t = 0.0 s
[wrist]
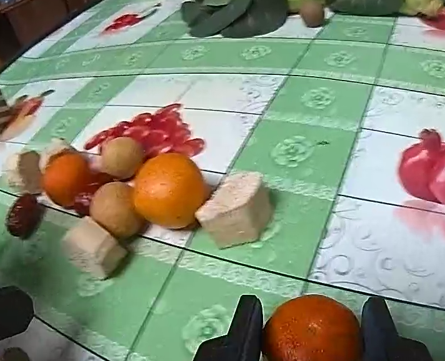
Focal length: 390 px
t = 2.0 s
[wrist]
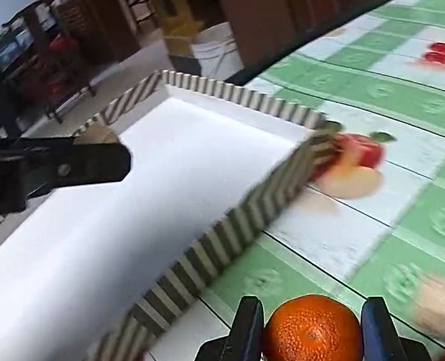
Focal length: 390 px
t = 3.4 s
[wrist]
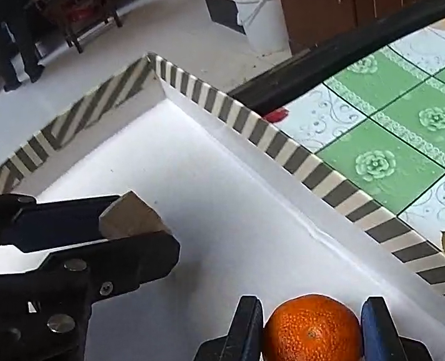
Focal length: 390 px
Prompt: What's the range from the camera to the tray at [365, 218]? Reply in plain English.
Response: The tray at [365, 218] sits 0.127 m from the camera.

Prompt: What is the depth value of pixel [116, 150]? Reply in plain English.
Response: By my estimate, pixel [116, 150] is 0.232 m from the camera.

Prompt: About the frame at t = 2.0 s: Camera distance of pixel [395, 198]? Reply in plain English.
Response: By my estimate, pixel [395, 198] is 0.226 m from the camera.

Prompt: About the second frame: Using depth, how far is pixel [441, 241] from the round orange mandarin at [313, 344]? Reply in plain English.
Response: In the real scene, pixel [441, 241] and the round orange mandarin at [313, 344] are separated by 0.132 m, point to point.

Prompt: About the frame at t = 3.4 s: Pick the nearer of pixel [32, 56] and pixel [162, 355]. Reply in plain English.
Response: Depth-wise, of pixel [32, 56] and pixel [162, 355], the nearer is pixel [162, 355].

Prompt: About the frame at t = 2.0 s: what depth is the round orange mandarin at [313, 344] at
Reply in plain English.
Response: Seen from the camera, the round orange mandarin at [313, 344] lies at a depth of 0.102 m.

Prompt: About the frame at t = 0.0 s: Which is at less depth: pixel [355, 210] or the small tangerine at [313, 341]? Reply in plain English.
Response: Looking at pixel [355, 210] and the small tangerine at [313, 341], what sits nearer the lens is the small tangerine at [313, 341].

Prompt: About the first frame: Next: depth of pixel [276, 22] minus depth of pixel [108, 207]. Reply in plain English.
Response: From the camera, pixel [276, 22] is more distant than pixel [108, 207] by 0.153 m.

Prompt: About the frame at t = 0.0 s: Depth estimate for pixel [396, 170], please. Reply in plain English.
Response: The z-distance from the camera to pixel [396, 170] is 0.171 m.

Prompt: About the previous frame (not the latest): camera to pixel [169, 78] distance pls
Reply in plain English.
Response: Relative to the camera, pixel [169, 78] sits at a depth of 0.396 m.

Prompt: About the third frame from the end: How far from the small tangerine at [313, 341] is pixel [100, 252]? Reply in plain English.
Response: Measured point to point, pixel [100, 252] and the small tangerine at [313, 341] are 0.100 m apart.

